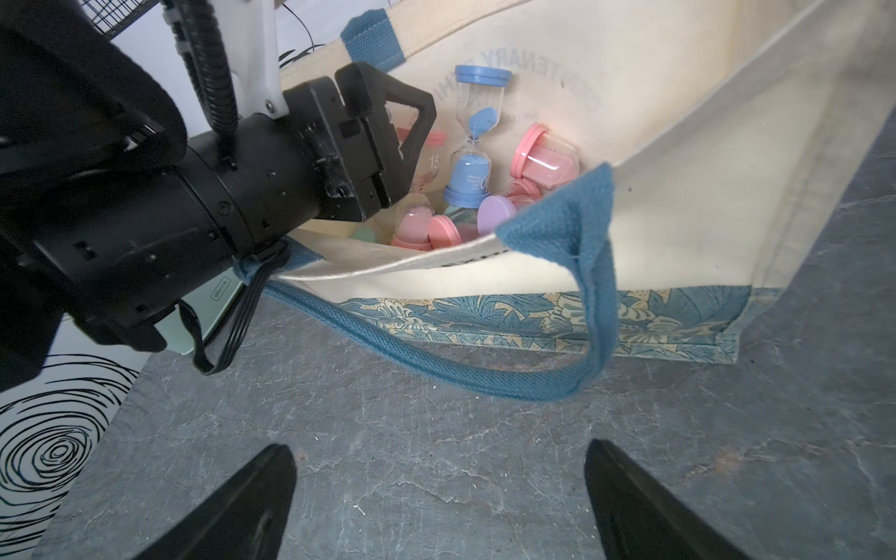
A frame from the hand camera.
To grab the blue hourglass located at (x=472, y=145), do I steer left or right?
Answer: right
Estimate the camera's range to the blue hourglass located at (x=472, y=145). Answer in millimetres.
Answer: 278 mm
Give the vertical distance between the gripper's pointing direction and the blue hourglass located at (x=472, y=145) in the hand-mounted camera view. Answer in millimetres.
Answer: 62 mm up
